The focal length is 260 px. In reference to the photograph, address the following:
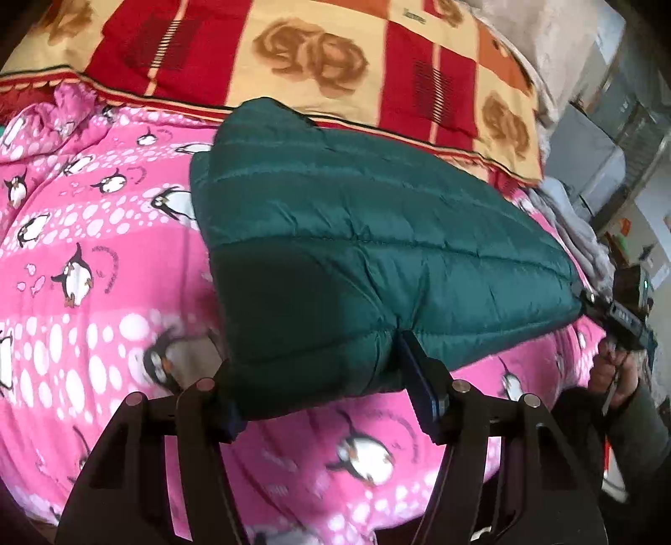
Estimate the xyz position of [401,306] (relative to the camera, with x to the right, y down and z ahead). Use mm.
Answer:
(32, 15, 117)

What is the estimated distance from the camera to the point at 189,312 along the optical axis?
0.14 m

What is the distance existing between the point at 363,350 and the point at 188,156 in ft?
0.99

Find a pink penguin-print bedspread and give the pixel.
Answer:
[84,252]

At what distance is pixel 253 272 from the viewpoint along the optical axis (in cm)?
10.5

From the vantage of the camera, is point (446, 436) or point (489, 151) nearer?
point (446, 436)

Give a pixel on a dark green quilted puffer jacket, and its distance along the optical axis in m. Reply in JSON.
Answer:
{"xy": [336, 235], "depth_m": 0.122}

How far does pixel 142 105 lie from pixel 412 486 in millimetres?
579

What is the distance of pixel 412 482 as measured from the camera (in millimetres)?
137

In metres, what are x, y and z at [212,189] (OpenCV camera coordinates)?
(-0.068, -0.048, 0.129)

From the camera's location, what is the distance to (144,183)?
0.20 metres

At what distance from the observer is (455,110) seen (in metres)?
0.46

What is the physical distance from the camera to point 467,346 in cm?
12.6

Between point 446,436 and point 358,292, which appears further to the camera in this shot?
point 358,292

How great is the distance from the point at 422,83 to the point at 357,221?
1.661 ft

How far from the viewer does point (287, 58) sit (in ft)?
1.06

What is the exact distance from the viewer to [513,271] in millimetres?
140

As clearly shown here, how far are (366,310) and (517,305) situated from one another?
0.11 metres

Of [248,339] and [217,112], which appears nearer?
[248,339]
